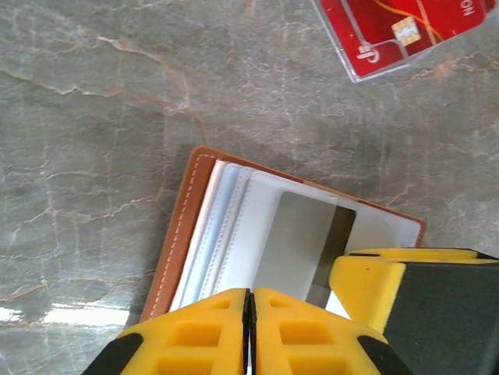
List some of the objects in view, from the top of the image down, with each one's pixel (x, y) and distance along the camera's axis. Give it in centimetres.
red card plastic case: [371, 38]; 14.2 cm
brown leather card holder: [202, 160]; 13.0 cm

